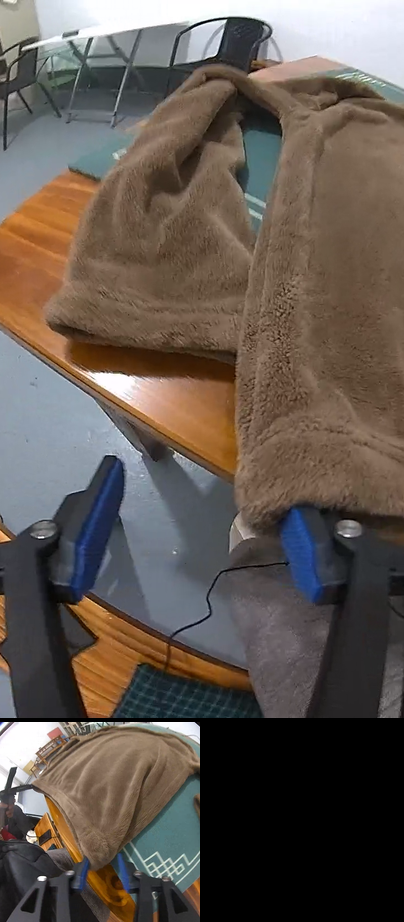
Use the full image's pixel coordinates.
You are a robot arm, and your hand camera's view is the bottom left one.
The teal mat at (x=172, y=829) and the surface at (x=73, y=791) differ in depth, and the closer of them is the teal mat at (x=172, y=829).
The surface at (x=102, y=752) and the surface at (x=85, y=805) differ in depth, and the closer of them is the surface at (x=85, y=805).
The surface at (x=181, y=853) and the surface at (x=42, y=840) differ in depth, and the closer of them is the surface at (x=181, y=853).
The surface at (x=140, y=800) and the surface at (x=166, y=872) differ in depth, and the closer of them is the surface at (x=166, y=872).
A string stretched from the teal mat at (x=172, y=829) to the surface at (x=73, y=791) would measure 20.0 centimeters.
